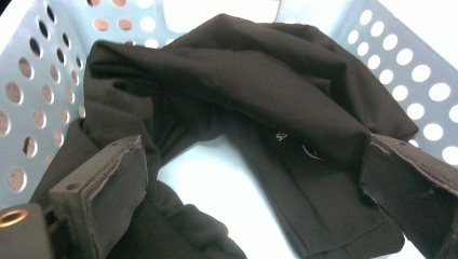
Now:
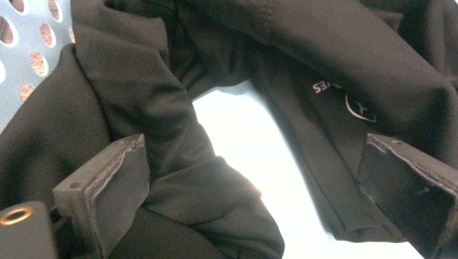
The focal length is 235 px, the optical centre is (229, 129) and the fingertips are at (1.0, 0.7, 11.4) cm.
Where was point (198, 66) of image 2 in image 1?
[181, 127]
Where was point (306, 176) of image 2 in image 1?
[274, 210]
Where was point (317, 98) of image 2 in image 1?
[278, 145]
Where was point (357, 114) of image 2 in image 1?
[313, 156]
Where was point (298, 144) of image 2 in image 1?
[265, 181]
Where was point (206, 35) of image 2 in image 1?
[186, 105]
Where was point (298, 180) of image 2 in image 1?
[268, 214]
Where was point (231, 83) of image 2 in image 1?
[209, 138]
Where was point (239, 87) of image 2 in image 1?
[216, 141]
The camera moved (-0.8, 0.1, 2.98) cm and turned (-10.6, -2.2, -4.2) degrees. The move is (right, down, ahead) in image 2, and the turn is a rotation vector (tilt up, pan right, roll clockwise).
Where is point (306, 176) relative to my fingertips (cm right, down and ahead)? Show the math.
Match in image 1: (274, 210)
Lens distortion: small
Without the rotation = (274, 210) rotated by (10.6, 2.2, 4.2) degrees = (277, 167)
Parallax in x = 277 − 306 = -29 px
Pixels from centre = 277 − 229 = 48 px
Depth = (focal length × move right − pixels from centre × move ahead) / parallax = (235 × (-0.8) − 48 × 2.98) / (-29) = (-188 − 143.04) / (-29) = -331.04 / (-29) = 11.4 cm
Right of the camera = (x − centre x) × depth / focal length = (306 − 229) × 11.4 / 235 = 3.7 cm
Down from the camera = (y − centre y) × depth / focal length = (176 − 129) × 11.4 / 235 = 2.3 cm
Offset = (right, down, depth) − fingertips = (3.7, 2.3, 11.4) − (1.0, 0.7, 11.4) = (2.7, 1.6, 0.0) cm
Between the fingers? maybe
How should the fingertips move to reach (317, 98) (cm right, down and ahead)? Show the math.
Match in image 1: (278, 145)
Lens distortion: small
Without the rotation = (278, 145) rotated by (10.6, 2.2, 4.2) degrees = (288, 105)
Parallax in x = 288 − 317 = -29 px
Pixels from centre = 288 − 229 = 59 px
Depth = (focal length × move right − pixels from centre × move ahead) / parallax = (235 × (-0.8) − 59 × 2.98) / (-29) = (-188 − 175.82) / (-29) = -363.82 / (-29) = 12.5 cm
Right of the camera = (x − centre x) × depth / focal length = (317 − 229) × 12.5 / 235 = 4.7 cm
Down from the camera = (y − centre y) × depth / focal length = (98 − 129) × 12.5 / 235 = -1.6 cm
Offset = (right, down, depth) − fingertips = (4.7, -1.6, 12.5) − (1.0, 0.7, 11.4) = (3.7, -2.3, 1.1) cm
Between the fingers? no
